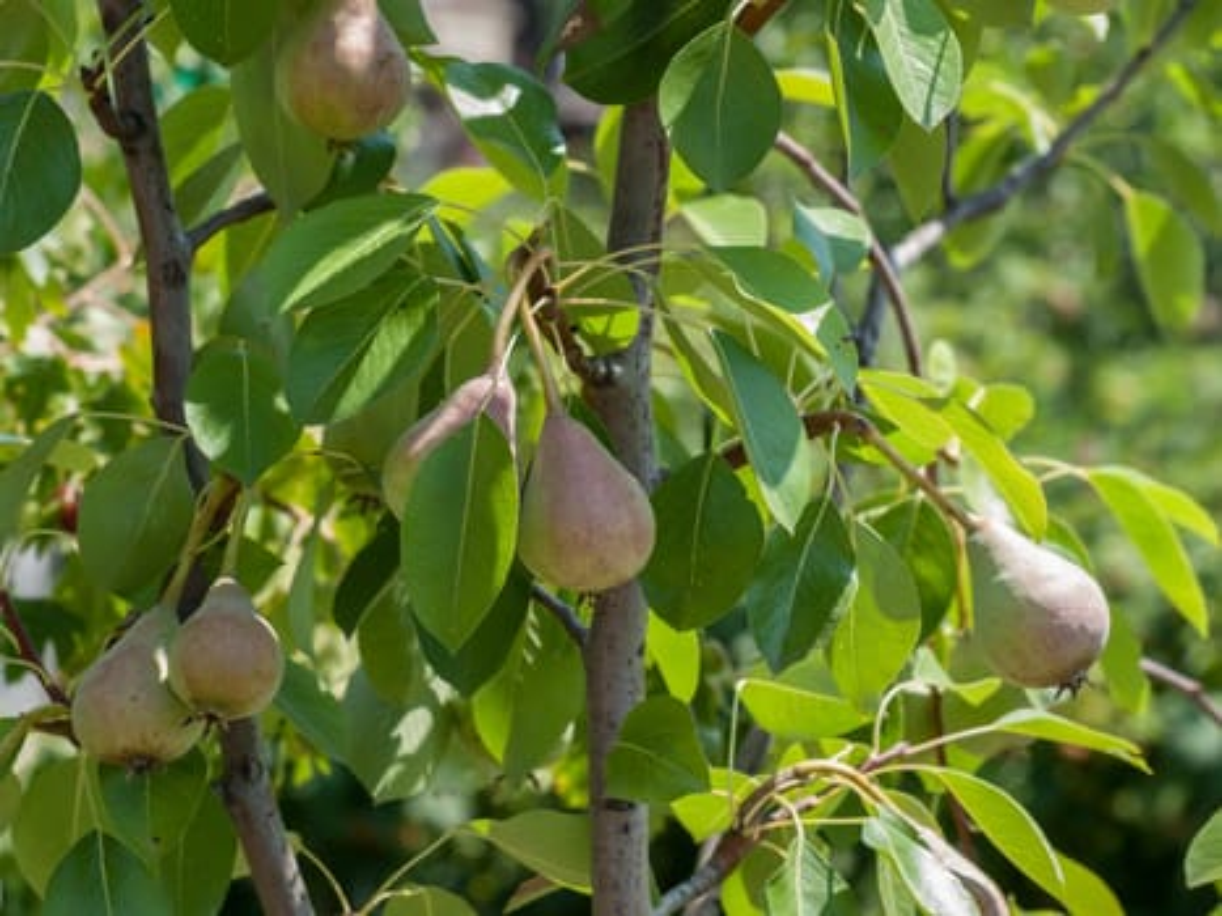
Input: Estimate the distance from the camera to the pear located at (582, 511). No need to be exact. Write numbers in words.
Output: Four feet
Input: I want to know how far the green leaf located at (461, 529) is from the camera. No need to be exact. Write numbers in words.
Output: Four feet
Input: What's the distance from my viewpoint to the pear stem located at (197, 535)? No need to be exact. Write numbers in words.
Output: Four feet
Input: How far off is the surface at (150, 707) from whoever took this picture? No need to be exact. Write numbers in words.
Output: Four feet
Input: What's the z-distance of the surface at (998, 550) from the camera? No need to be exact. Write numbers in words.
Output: Four feet
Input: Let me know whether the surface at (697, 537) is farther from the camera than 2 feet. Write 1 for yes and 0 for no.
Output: 1
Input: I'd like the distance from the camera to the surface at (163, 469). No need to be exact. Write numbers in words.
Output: Four feet
